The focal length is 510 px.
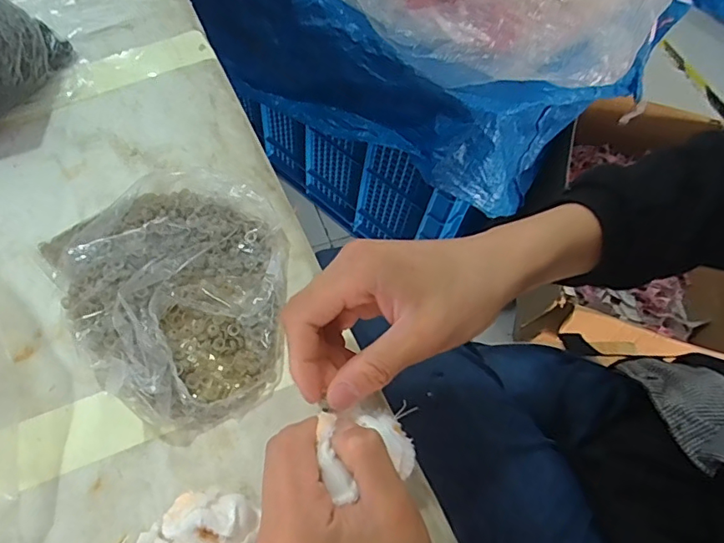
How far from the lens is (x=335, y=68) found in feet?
2.75

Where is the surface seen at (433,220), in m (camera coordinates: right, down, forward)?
(0.134, -0.098, 0.984)

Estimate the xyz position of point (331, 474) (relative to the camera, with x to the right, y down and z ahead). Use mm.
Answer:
(-15, 101, 255)

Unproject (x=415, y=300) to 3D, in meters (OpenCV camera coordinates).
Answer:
(0.027, 0.015, 0.265)

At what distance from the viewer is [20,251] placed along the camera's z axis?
1.230 ft

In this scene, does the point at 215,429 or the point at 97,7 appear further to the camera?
the point at 97,7

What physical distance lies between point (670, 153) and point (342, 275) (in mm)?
241

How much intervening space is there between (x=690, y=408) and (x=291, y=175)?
0.94 meters

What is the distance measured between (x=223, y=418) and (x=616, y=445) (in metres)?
0.32

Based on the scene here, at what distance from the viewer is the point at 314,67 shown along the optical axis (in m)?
0.87

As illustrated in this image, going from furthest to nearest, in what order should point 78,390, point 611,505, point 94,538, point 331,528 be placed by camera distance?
1. point 611,505
2. point 78,390
3. point 94,538
4. point 331,528

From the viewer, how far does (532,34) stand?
72.5 cm

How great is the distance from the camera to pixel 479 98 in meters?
0.73

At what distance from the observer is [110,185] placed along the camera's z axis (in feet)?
1.32

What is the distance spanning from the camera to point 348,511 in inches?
9.77

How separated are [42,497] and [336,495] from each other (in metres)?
0.19

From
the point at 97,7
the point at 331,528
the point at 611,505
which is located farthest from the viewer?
the point at 97,7

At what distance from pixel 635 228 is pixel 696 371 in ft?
0.77

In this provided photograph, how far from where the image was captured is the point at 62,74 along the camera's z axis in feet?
1.48

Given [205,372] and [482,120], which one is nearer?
[205,372]

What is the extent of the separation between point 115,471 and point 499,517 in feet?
0.93

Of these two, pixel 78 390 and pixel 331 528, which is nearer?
pixel 331 528

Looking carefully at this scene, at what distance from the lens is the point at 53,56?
444 millimetres
